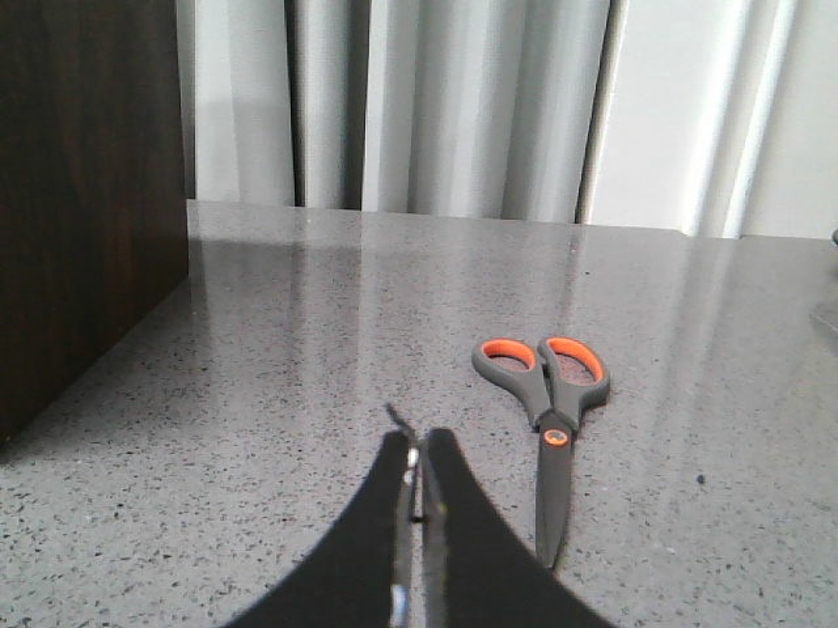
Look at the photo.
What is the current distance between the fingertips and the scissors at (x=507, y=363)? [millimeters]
277 mm.
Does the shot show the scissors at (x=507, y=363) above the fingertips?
Yes.
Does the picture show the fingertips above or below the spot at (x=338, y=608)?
Above.
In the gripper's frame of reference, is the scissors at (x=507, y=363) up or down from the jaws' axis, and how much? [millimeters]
101 mm down.
